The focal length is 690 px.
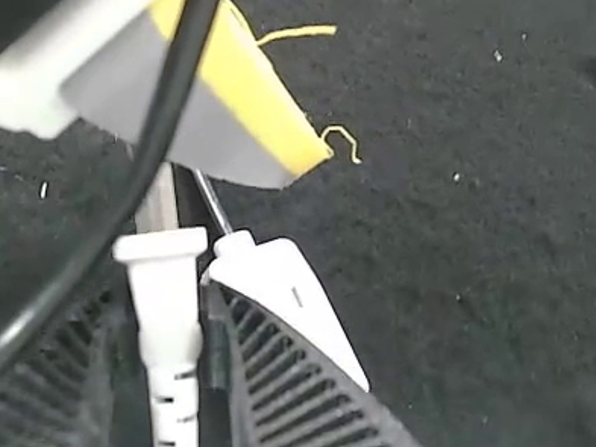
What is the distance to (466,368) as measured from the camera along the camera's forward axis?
0.715 feet

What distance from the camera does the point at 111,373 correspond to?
10.6cm

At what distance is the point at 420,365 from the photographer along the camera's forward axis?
8.37 inches

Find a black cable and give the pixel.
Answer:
(70,282)

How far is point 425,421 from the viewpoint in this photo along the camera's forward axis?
20.6 cm

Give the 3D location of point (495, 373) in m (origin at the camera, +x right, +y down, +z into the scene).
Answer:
(0.060, 0.046, 0.221)

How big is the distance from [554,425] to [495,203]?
2.88 inches

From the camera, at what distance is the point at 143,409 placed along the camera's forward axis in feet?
0.559

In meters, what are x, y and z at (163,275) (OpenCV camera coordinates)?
(-0.024, 0.009, 0.120)

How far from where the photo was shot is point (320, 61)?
0.245 m

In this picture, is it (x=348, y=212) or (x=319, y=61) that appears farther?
(x=319, y=61)

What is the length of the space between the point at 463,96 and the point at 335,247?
0.086 m

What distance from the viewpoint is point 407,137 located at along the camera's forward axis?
0.245m

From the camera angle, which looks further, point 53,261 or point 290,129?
point 53,261

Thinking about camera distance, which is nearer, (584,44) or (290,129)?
(290,129)

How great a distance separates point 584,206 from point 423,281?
3.00 inches

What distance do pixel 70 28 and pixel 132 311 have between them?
0.192ft

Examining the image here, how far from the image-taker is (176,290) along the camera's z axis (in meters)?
0.121
